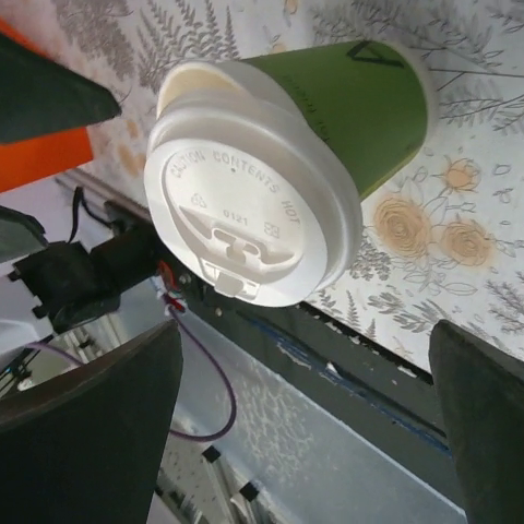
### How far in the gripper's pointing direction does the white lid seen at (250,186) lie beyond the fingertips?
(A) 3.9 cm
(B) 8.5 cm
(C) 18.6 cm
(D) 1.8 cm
A

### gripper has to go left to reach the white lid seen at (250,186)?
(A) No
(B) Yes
B

